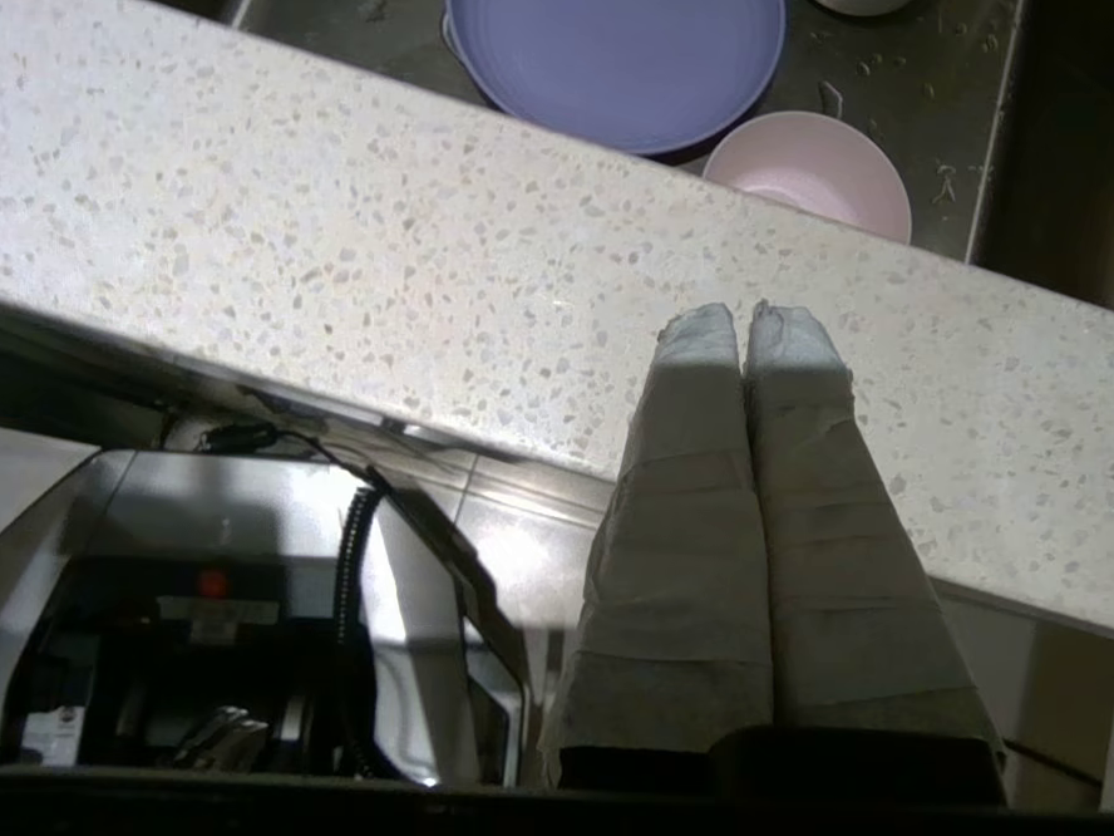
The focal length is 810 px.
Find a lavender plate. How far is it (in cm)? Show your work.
Position in the image: (612, 24)
Edge pixels: (450, 43), (782, 43)
Apparent size = 782 − 450 = 332 px
Real size ≈ 19.3 cm
Depth = focal length × real size / apparent size = 810 × 19.3 / 332 = 47.1 cm
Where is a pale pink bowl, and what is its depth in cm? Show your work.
Position in the image: (797, 156)
Edge pixels: (728, 135), (905, 193)
Apparent size = √((905 − 728)² + (193 − 135)²) = 186 px
Real size ≈ 10.4 cm
Depth = focal length × real size / apparent size = 810 × 10.4 / 186 = 45.3 cm
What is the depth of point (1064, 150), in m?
0.42
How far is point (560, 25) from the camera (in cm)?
47.8
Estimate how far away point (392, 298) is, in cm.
22.5
